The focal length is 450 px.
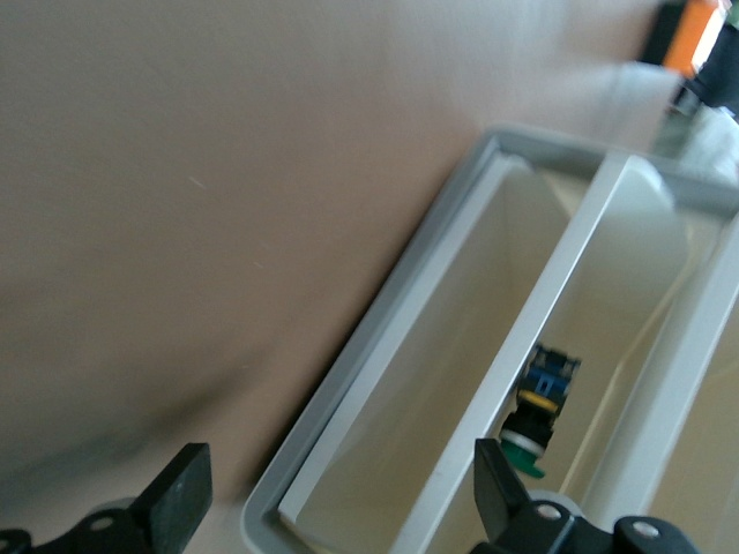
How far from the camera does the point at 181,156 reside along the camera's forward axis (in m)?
0.130

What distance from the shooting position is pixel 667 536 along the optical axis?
3.67 inches

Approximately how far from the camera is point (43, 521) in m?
0.147

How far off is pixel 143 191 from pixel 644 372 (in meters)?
0.235

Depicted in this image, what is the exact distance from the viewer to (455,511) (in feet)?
0.692

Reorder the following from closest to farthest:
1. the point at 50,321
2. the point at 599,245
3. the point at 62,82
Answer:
the point at 62,82
the point at 50,321
the point at 599,245

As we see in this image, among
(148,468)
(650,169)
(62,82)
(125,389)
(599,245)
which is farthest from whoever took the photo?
(599,245)

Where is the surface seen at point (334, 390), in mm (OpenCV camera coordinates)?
(-22, 61, 252)

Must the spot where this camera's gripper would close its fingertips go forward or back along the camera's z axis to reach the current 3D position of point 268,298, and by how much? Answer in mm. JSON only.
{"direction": "forward", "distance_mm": 26}

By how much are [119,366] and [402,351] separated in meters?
0.156

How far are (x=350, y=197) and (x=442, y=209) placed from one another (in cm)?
9.0

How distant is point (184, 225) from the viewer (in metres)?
0.141

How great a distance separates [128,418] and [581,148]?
27.7 cm

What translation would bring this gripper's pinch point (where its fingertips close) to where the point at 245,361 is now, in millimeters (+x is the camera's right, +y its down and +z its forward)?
(-46, -27, 32)

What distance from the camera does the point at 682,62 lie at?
0.605 metres

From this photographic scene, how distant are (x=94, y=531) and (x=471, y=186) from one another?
25.1 cm

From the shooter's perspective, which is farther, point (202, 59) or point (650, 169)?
point (650, 169)

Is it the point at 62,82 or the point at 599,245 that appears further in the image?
the point at 599,245

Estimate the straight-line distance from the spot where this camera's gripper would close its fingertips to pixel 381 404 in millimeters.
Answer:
108

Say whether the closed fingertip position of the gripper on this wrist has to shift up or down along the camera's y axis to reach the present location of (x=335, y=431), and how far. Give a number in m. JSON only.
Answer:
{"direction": "down", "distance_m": 0.021}

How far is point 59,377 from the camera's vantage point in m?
0.129

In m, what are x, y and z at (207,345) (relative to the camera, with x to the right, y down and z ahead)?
(-0.064, 0.025, 0.173)

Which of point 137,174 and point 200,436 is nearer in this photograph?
point 137,174

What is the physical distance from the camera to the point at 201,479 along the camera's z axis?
5.63 inches

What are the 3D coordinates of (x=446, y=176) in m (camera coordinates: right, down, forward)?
(0.045, -0.065, 0.276)

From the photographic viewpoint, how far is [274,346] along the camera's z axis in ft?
0.687
